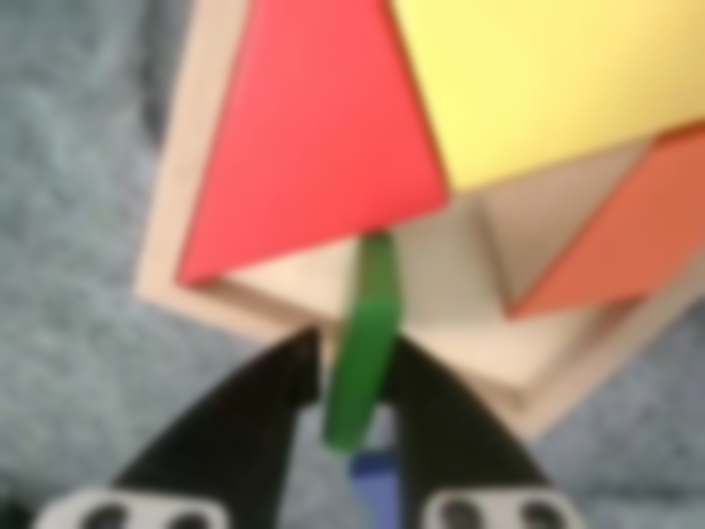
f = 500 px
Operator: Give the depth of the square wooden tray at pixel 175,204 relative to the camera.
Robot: 11.4 cm
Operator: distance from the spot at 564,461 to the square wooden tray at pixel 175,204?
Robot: 14.8 cm
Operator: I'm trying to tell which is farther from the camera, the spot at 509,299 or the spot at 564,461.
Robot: the spot at 564,461
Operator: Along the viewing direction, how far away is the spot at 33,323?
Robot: 15.2 cm
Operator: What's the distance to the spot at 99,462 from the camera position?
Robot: 19.4 cm
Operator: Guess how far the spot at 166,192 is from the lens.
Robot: 11.2 cm
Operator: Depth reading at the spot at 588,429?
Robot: 15.8 cm
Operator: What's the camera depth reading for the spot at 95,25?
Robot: 10.1 cm
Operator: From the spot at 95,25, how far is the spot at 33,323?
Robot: 9.4 cm
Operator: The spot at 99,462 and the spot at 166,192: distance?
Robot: 13.6 cm
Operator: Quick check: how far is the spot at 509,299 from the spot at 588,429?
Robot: 6.7 cm
